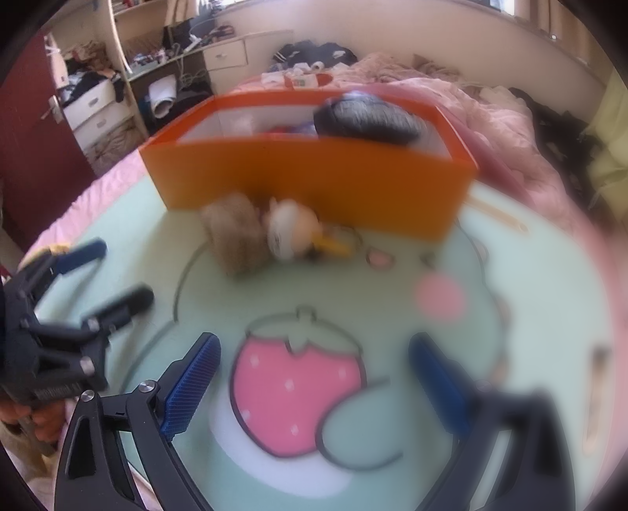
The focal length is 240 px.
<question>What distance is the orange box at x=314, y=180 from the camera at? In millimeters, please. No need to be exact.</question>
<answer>It's 135 mm away.</answer>
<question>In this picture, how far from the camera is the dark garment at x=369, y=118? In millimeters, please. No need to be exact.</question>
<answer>About 105 mm.</answer>
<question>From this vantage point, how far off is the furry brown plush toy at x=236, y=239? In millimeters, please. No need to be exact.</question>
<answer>About 119 mm from the camera.</answer>
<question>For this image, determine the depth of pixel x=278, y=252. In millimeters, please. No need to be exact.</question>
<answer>Estimated at 130 mm.</answer>
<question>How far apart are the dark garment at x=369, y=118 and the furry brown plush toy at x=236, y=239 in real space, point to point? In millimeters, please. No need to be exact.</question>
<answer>My estimate is 94 mm.</answer>
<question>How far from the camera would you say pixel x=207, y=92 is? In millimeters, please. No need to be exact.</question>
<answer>It's about 1203 mm away.</answer>
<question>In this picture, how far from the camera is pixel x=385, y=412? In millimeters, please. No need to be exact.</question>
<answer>Roughly 94 mm from the viewpoint.</answer>
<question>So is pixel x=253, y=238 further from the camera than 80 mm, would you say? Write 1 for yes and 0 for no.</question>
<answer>1</answer>
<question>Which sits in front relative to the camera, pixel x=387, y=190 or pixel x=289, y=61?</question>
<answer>Pixel x=387, y=190, by the look of it.</answer>
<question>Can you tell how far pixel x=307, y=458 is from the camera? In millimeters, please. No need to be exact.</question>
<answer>I'd estimate 81 mm.</answer>
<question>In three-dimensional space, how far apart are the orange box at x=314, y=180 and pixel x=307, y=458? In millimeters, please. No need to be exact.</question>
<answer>~145 mm</answer>
